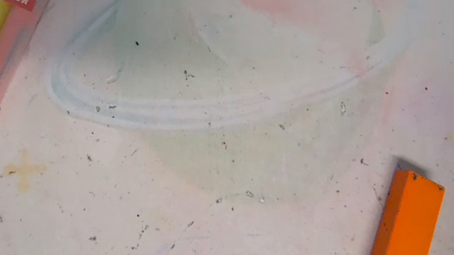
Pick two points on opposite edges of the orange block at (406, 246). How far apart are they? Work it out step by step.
True size ≈ 3.3 cm
Edges: (376, 238), (428, 253)
Apparent size = sqrt((428 - 376)^2 + (253 - 238)^2) = 54 px
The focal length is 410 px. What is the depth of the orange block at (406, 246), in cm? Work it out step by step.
Distance = focal length * true size / apparent size = 410 * 3.3 / 54 = 25.1 cm
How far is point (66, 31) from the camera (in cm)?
26.4
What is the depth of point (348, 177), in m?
0.278
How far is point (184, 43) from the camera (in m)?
0.275
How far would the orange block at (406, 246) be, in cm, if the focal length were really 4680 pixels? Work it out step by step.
Distance = focal length * true size / apparent size = 4680 * 3.3 / 54 = 286.0 cm
